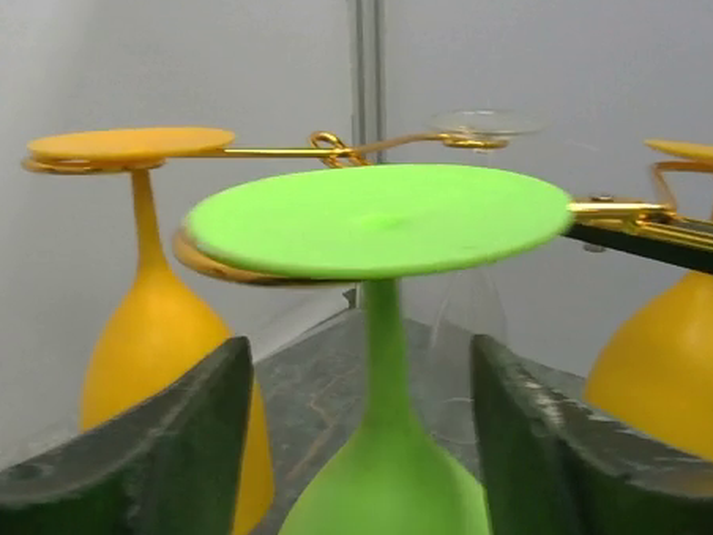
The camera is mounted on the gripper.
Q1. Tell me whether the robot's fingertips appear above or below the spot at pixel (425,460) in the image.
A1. In the image, the robot's fingertips are above the spot at pixel (425,460).

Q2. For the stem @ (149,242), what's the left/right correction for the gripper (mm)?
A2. Around 86 mm left.

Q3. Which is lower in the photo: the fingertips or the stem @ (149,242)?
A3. The fingertips are lower in the photo.

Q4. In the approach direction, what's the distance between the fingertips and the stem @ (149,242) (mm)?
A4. Still 87 mm.

